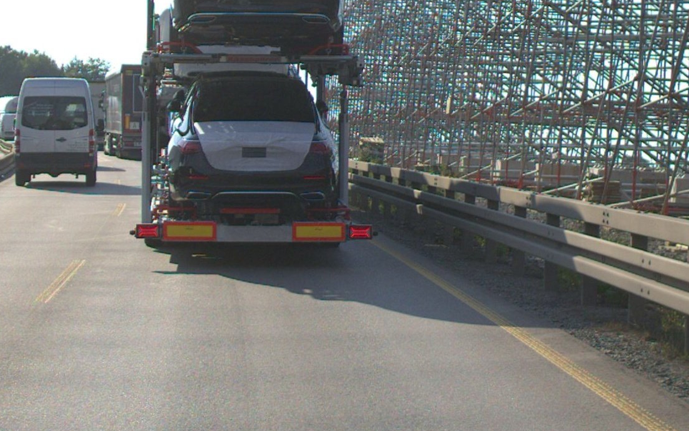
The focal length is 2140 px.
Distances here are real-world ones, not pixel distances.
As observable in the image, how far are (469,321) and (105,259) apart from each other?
781 centimetres

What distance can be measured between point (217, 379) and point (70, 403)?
1.48 m

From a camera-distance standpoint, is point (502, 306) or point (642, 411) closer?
point (642, 411)

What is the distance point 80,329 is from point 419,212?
18602mm

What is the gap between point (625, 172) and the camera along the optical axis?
42933mm

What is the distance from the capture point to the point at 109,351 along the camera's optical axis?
14307 mm

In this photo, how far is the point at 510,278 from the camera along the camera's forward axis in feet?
71.5

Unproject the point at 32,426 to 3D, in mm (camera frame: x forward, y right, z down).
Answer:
(10879, -1585, 1062)

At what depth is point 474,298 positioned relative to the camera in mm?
19162

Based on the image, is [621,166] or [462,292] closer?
[462,292]

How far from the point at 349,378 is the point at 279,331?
297 cm

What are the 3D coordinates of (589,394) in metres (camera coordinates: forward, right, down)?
(12.30, 1.40, 1.01)

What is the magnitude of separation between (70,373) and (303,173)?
9.43m

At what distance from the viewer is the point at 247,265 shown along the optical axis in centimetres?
2352

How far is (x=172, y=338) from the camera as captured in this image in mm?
15430

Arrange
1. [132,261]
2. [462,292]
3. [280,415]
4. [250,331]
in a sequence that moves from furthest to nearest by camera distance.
[132,261] → [462,292] → [250,331] → [280,415]

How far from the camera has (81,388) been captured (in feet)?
40.7

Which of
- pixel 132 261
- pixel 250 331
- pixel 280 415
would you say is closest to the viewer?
pixel 280 415

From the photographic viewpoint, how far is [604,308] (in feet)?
59.8

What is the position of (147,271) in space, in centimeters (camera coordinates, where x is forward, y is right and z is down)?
(2197, -201, 57)

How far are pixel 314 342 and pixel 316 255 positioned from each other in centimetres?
1002

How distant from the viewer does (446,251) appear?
87.1ft

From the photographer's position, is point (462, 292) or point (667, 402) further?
point (462, 292)
